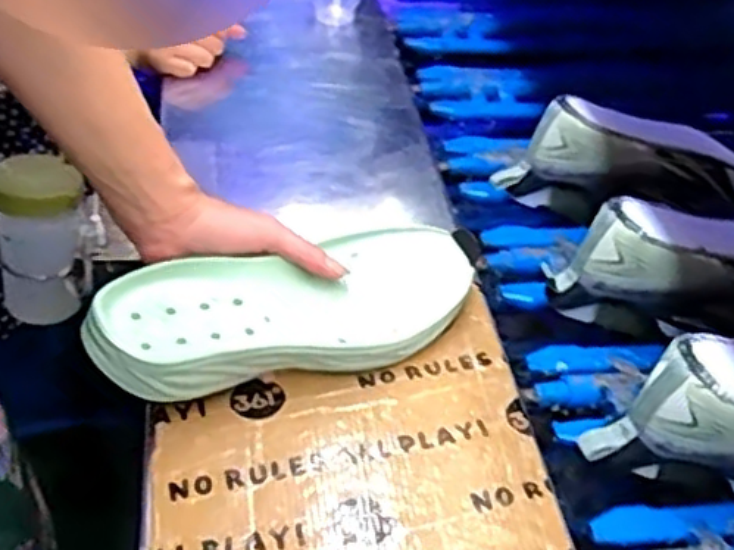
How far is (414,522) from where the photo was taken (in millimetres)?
499

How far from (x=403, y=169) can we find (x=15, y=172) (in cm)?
31.6

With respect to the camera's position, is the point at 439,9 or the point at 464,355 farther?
the point at 439,9

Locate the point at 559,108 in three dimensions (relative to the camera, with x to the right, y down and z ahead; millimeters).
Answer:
(158, -137, 735)

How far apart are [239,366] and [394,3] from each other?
69.8 cm

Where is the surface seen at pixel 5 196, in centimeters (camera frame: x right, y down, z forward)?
(-28.4, -6.2, 70.2)

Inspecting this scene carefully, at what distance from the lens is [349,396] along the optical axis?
1.857 feet

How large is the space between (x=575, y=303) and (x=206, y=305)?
0.269m

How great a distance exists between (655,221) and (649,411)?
6.26 inches

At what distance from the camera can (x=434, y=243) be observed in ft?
2.064

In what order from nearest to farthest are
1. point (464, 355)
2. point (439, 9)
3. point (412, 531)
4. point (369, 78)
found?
point (412, 531) < point (464, 355) < point (369, 78) < point (439, 9)

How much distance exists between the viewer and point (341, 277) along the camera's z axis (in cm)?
59.1

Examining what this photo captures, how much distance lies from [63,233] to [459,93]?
0.430 metres

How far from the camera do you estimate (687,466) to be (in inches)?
22.04

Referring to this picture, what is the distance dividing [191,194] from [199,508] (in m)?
0.190

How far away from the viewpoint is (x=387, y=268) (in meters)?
0.618

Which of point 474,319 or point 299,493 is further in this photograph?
point 474,319

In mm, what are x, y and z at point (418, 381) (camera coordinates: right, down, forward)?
(33, 69, 576)

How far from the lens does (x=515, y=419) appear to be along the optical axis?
55.4 cm

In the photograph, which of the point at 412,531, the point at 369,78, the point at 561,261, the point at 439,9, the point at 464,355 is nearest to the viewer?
the point at 412,531

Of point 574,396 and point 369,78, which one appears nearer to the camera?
point 574,396

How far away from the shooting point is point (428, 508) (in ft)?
1.661

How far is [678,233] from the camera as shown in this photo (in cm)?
62.8
